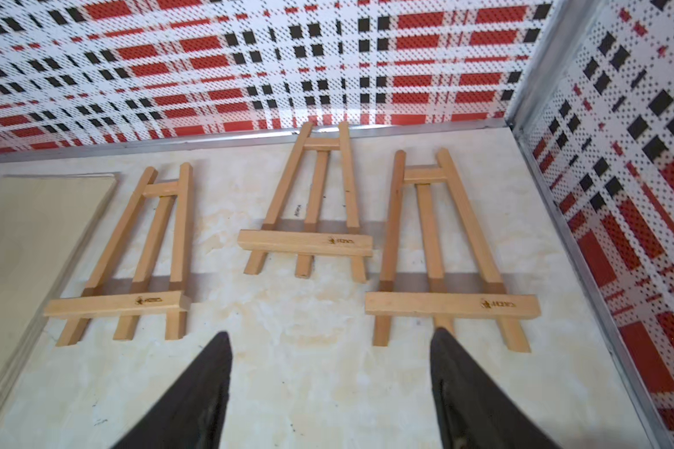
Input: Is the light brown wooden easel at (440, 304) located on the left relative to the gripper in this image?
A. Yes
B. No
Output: B.
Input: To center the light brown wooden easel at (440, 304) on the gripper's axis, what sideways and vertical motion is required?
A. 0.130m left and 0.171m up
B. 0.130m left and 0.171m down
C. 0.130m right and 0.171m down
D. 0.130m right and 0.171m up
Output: C.
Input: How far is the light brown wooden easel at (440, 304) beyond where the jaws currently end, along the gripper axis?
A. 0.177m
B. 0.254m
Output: A.
